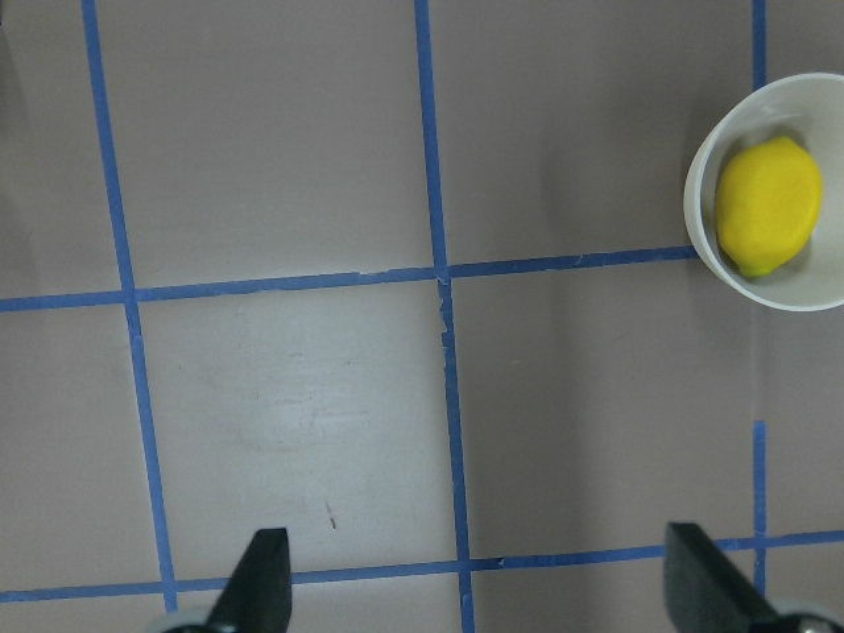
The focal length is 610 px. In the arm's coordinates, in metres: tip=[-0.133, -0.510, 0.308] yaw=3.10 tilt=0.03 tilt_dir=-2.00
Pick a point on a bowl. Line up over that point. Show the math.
Bowl: at (702, 231)
Going straight down, the gripper lands at: (440, 358)
Gap right in the image ≈ 0.174 m
Gap up in the image ≈ 0.090 m
Image right, in the arm's axes = (cos(yaw), sin(yaw)) = (cos(3.10), sin(3.10)) = (-0.999, 0.042)
Image up, in the arm's axes = (-sin(yaw), cos(yaw)) = (-0.042, -0.999)
Move = gap right × image right + gap up × image up = 0.174 × (-0.999, 0.042) + 0.090 × (-0.042, -0.999) = (-0.178, -0.083) m
Target = tip + move = (-0.133, -0.510) + (-0.178, -0.083) = (-0.311, -0.593) m
Distance to move = √((-0.178)² + (-0.083)²) = 0.196 m
Lined up to begin with (within 0.02 m)? 0.196 ≥ 0.02, so no
